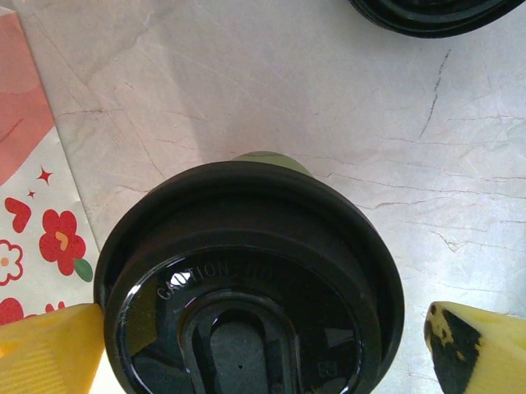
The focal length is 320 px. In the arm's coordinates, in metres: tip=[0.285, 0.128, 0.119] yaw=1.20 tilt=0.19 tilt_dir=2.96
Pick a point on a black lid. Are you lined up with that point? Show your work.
Black lid: pixel (245, 281)
Where the gripper would land: (264, 319)
Gap right in the picture ≈ -0.004 m
Gap up in the picture ≈ 0.020 m
Picture right, in the arm's axes = (cos(yaw), sin(yaw)) = (cos(1.20), sin(1.20)) = (0.362, 0.932)
Picture up, in the arm's axes = (-sin(yaw), cos(yaw)) = (-0.932, 0.362)
Move = gap right * picture right + gap up * picture up = -0.004 * (0.362, 0.932) + 0.020 * (-0.932, 0.362) = (-0.020, 0.004) m
New position = tip + move = (0.285, 0.128) + (-0.020, 0.004) = (0.265, 0.132) m
Distance to move = sqrt((-0.020)^2 + 0.004^2) = 0.02040 m
Lined up (within 0.02 m)? 0.02040 >= 0.02, so no
